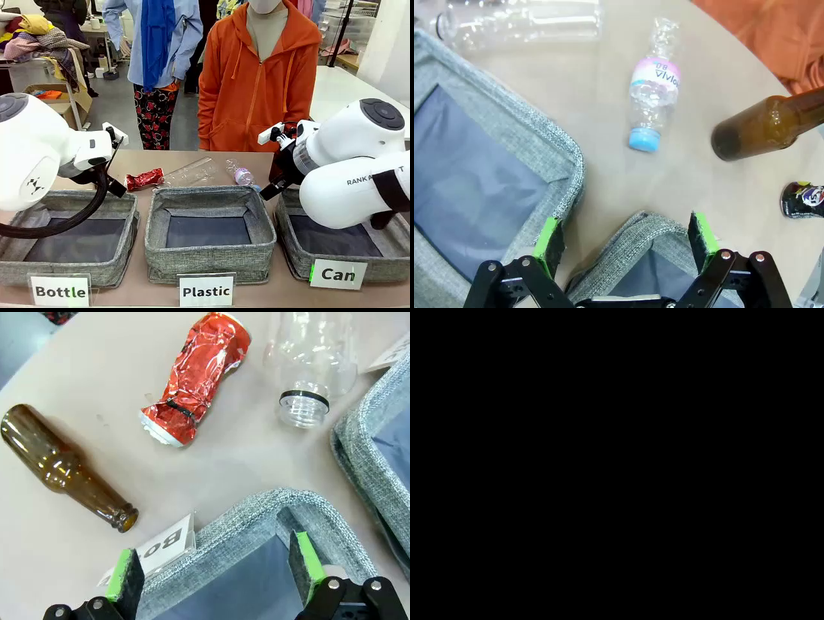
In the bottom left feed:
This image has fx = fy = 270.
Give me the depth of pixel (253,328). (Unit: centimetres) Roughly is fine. 27 cm.
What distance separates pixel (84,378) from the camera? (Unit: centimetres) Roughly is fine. 29 cm.
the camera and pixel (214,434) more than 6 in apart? Yes.
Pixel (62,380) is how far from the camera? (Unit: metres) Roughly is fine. 0.29 m.
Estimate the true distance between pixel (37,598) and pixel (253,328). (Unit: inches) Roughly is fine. 16 in.
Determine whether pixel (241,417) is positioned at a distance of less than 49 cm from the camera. Yes.
